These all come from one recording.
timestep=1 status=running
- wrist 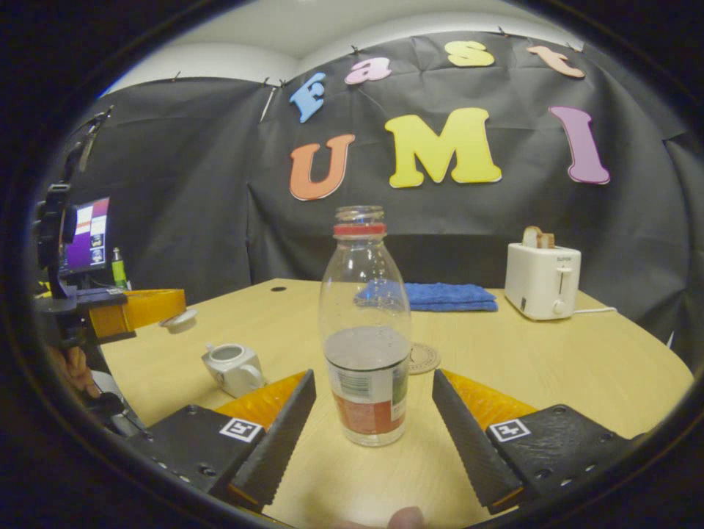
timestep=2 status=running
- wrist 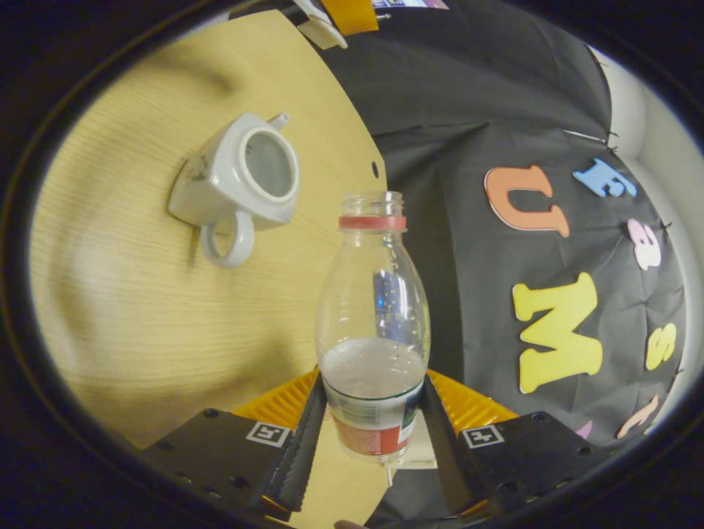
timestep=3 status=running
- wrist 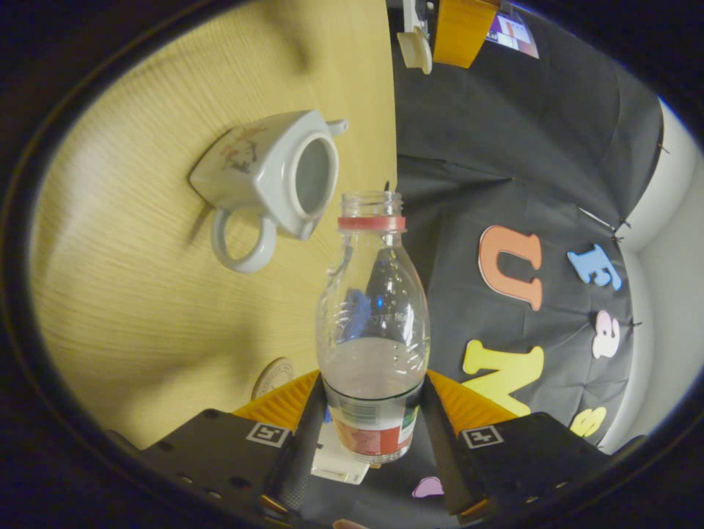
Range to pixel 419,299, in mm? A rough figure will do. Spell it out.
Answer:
ninety-six millimetres
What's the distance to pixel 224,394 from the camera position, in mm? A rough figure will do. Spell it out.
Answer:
one hundred ninety-three millimetres
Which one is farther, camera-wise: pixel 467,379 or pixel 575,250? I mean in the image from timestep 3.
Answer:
pixel 575,250
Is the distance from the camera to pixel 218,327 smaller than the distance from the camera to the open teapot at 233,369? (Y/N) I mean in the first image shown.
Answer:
N
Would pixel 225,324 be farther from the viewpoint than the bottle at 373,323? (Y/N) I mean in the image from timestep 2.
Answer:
Y
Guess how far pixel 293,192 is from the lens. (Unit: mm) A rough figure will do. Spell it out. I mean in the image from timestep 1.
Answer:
nine hundred sixty-one millimetres
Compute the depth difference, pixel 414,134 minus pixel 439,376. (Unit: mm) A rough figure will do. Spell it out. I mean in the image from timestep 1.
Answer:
five hundred twenty-five millimetres
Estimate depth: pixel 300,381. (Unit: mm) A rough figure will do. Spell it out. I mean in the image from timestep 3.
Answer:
one hundred fifteen millimetres
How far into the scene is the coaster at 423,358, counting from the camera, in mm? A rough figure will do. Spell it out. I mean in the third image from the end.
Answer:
three hundred five millimetres
